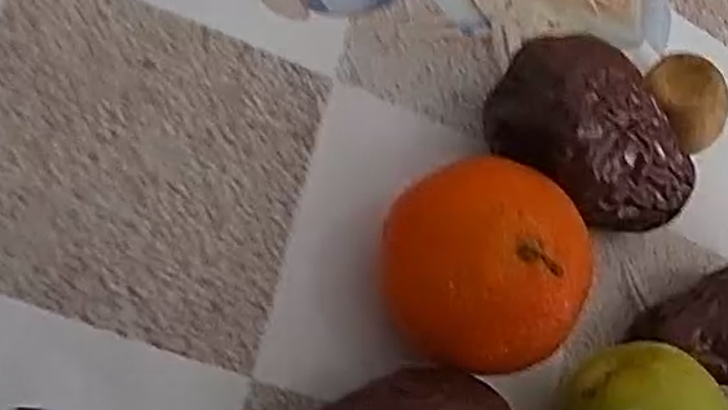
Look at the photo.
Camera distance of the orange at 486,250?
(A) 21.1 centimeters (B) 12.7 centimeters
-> B
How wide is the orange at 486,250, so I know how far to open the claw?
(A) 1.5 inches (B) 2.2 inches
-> A
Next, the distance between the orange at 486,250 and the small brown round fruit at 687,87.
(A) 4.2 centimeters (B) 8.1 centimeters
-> B
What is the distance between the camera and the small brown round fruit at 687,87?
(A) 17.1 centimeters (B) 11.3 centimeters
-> A
